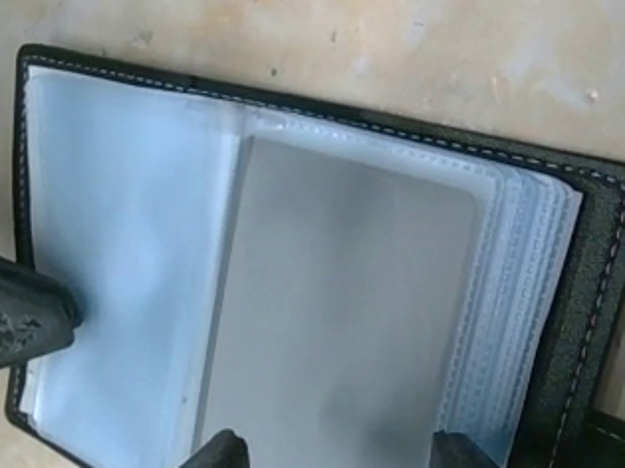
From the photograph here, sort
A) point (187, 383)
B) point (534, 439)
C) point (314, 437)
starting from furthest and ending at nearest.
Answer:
point (187, 383) → point (314, 437) → point (534, 439)

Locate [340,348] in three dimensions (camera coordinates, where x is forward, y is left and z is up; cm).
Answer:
(16.9, -0.6, -2.3)

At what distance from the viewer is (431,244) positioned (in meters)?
0.157

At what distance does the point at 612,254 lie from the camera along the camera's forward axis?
0.139 meters

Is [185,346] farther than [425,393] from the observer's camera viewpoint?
Yes

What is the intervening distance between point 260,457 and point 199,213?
0.055 m

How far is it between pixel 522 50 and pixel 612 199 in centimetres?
3.2

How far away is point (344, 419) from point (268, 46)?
3.16 inches

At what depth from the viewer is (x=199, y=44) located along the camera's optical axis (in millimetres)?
200

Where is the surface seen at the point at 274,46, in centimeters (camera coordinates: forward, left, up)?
(18.7, 0.8, 3.9)

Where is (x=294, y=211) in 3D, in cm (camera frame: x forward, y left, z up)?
(17.7, 0.3, 0.4)

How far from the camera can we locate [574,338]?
0.141 m

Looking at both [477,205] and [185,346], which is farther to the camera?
[185,346]

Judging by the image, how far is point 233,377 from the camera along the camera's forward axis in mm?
187

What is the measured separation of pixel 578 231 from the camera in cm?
14.2

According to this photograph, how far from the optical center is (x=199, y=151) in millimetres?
194

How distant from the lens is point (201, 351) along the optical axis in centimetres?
19.3

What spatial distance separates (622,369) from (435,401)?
3.4 centimetres

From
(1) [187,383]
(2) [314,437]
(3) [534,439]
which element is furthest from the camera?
(1) [187,383]

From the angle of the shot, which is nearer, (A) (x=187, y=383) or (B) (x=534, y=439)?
(B) (x=534, y=439)

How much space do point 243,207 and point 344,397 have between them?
0.047m

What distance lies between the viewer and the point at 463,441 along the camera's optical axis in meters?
0.133
